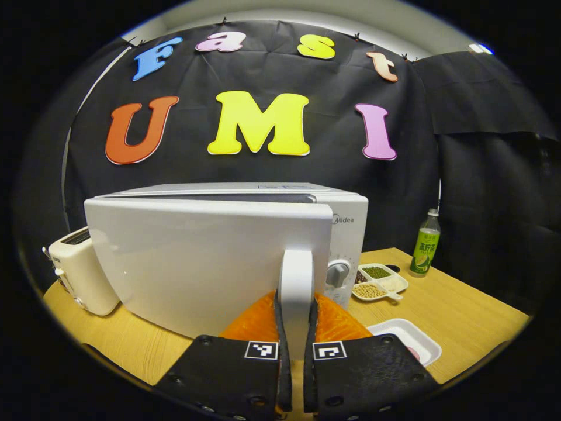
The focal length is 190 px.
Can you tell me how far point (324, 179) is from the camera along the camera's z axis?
1.927ft

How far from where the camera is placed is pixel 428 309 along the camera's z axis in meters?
0.233

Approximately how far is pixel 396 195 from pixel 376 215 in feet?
0.450

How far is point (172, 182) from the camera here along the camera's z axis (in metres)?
0.495

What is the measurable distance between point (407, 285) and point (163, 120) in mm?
855

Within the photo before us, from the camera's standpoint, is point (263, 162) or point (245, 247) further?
point (263, 162)

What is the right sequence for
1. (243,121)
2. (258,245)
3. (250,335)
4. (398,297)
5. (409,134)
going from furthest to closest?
(409,134), (243,121), (398,297), (258,245), (250,335)

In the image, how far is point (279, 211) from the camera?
0.125 meters

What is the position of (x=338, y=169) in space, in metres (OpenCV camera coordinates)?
(0.191, -0.156, 0.591)

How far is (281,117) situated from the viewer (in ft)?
1.790

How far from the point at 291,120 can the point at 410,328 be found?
0.691m

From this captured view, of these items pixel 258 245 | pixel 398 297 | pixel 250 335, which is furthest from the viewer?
pixel 398 297

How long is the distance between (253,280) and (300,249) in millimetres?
48

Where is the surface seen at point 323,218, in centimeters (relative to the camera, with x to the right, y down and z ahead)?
(2.9, 0.6, 12.3)

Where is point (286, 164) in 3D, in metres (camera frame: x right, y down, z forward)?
(0.015, -0.162, 0.565)

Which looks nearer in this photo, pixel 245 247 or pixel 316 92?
pixel 245 247

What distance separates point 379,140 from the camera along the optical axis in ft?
1.968

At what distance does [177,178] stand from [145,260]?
431 millimetres

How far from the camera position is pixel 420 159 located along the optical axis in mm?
621

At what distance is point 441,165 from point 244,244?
93.7cm

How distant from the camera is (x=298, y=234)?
12.6 centimetres

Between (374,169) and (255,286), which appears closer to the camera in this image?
(255,286)

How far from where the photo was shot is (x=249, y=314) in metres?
0.097
